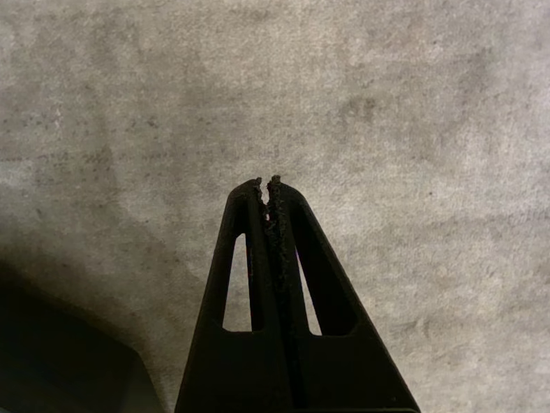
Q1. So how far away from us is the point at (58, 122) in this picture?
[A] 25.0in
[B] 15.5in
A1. B

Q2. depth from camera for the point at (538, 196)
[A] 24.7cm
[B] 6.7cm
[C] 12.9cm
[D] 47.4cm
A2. D

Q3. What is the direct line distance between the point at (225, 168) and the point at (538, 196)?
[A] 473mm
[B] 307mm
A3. B

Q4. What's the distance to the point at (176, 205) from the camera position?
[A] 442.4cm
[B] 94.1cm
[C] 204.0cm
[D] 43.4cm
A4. D

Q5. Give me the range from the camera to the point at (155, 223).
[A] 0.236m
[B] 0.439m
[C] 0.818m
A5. B

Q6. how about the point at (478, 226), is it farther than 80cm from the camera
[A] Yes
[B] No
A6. B

